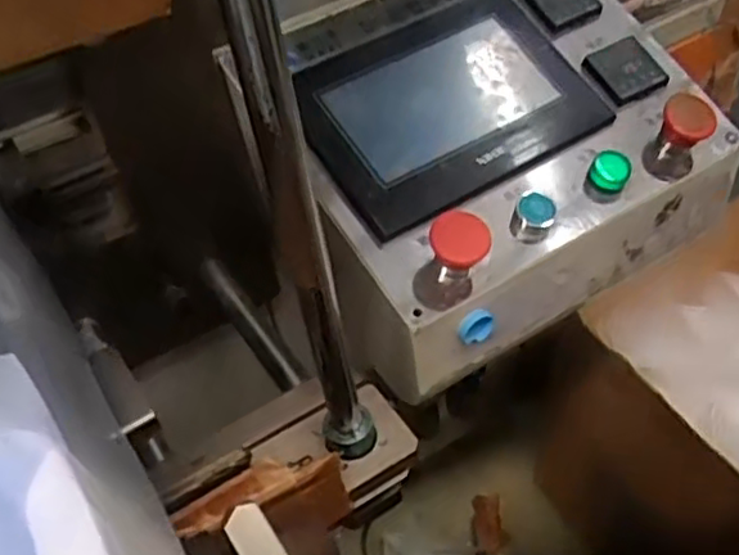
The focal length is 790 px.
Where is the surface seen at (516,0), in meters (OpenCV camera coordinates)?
(0.118, -0.216, 0.645)

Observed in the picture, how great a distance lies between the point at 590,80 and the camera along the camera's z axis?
60.3 centimetres

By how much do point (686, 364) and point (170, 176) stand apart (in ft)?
2.36

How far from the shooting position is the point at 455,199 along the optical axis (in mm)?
549

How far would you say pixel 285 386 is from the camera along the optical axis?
60.2 cm

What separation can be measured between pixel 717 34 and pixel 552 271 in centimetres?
51.0

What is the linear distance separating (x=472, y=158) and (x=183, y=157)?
0.22m

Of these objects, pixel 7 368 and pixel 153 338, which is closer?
pixel 7 368

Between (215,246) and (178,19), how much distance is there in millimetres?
217

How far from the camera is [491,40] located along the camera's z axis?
613 mm

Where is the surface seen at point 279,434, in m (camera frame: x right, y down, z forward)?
(-0.059, 0.107, 0.528)

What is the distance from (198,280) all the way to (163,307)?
0.123ft

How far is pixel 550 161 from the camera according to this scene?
570 millimetres

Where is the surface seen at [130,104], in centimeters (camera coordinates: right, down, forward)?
(-16.5, -11.8, 59.0)

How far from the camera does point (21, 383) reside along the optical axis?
245mm

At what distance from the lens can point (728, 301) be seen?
1.01m

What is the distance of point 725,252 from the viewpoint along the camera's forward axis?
1006 mm

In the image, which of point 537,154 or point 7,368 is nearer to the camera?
point 7,368

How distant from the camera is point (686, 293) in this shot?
102.1 centimetres

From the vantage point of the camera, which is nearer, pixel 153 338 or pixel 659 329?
pixel 153 338

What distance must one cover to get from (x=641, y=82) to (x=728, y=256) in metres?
0.49

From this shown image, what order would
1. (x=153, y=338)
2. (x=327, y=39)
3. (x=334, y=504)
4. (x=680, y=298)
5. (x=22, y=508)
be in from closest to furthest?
(x=22, y=508)
(x=334, y=504)
(x=327, y=39)
(x=153, y=338)
(x=680, y=298)

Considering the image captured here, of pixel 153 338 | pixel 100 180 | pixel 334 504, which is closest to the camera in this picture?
pixel 334 504
